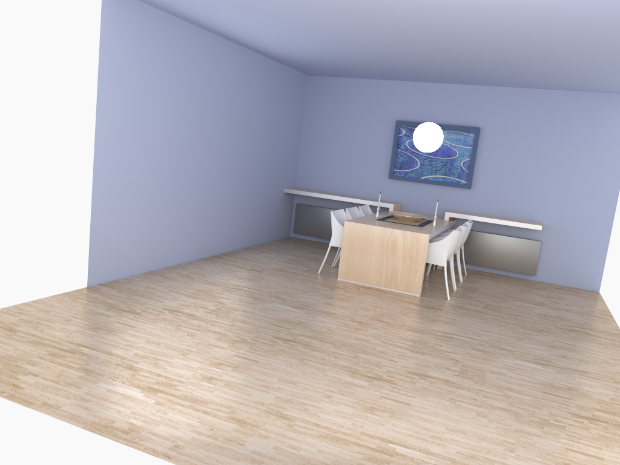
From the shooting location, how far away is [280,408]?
10.2ft

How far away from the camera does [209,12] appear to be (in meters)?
5.20

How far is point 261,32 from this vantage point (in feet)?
19.2

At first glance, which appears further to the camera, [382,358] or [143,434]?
[382,358]

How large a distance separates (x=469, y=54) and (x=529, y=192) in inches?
109

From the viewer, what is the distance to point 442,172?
8.08 metres

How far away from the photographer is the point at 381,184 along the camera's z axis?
28.0 ft

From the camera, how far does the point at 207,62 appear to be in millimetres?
6221

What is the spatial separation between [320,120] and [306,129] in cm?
28

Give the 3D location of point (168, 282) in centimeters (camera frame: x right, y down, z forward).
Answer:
(-145, 51, 550)

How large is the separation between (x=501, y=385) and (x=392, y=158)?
5.05m

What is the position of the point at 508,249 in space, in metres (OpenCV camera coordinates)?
(2.89, 0.24, 7.81)

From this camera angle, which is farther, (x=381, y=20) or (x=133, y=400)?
(x=381, y=20)

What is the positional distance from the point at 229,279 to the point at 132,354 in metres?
2.31

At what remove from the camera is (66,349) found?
3593mm

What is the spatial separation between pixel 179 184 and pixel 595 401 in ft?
14.9

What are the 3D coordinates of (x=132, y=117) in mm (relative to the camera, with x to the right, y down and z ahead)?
(-1730, -1117, 5226)

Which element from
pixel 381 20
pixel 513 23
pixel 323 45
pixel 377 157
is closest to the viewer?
pixel 513 23

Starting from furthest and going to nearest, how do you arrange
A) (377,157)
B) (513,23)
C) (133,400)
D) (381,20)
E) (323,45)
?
(377,157) > (323,45) > (381,20) > (513,23) > (133,400)

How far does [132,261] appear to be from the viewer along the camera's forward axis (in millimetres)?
5566

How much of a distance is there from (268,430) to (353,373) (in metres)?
1.02

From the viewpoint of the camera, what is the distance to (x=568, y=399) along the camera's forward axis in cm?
371

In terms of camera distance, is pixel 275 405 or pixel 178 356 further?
pixel 178 356
